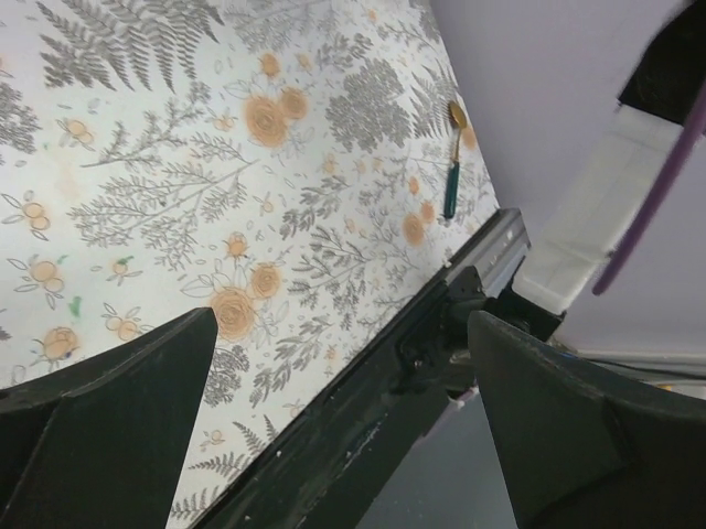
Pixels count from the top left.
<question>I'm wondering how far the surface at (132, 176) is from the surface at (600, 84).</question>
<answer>about 22.9in</answer>
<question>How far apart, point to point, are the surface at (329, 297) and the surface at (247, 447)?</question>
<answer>about 5.9in</answer>
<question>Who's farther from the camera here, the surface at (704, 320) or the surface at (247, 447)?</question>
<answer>the surface at (704, 320)</answer>
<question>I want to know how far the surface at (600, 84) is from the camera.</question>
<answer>about 22.2in</answer>
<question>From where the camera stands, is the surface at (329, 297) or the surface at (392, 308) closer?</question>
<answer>the surface at (329, 297)</answer>
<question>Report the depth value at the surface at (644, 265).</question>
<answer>about 24.9in</answer>
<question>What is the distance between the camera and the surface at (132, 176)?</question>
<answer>about 11.7in</answer>
